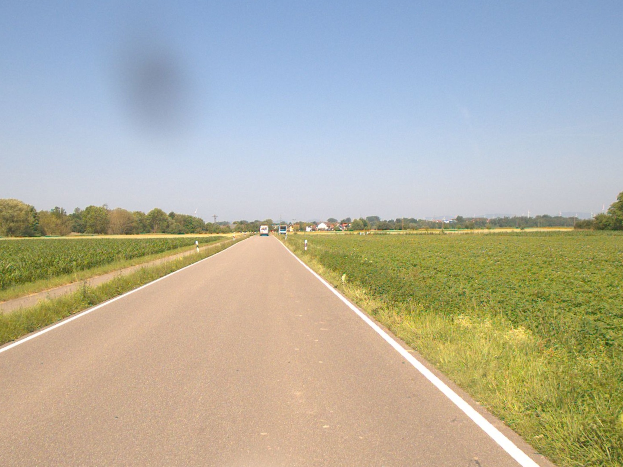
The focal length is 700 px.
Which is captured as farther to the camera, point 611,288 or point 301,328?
point 611,288

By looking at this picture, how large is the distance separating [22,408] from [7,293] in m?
16.6

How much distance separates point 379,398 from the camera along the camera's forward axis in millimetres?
6591

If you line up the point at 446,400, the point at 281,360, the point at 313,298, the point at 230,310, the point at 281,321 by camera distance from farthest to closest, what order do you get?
the point at 313,298 > the point at 230,310 > the point at 281,321 > the point at 281,360 > the point at 446,400

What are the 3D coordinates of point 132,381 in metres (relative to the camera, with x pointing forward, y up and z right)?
(7.14, -1.46, -1.85)

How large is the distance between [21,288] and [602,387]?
866 inches

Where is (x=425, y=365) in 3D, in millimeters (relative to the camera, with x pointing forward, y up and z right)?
(8075, -1441, 1304)

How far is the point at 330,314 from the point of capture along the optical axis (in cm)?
1296

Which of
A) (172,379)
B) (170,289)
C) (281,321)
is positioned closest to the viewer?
(172,379)

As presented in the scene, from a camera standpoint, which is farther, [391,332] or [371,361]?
[391,332]

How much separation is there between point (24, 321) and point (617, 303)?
433 inches

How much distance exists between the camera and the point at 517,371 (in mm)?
7406

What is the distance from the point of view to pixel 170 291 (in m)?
18.6

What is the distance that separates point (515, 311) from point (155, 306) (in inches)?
299

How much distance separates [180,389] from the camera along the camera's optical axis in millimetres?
6701

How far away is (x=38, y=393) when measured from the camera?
22.3 feet

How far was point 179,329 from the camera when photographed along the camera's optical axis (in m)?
11.0

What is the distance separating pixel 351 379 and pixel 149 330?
16.6 feet

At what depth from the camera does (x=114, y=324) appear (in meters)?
12.2

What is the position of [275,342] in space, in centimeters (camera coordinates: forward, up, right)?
(971, -144, -51)

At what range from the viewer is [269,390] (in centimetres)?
682

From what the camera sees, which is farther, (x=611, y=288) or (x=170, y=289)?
(x=170, y=289)

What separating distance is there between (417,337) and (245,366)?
2.94m
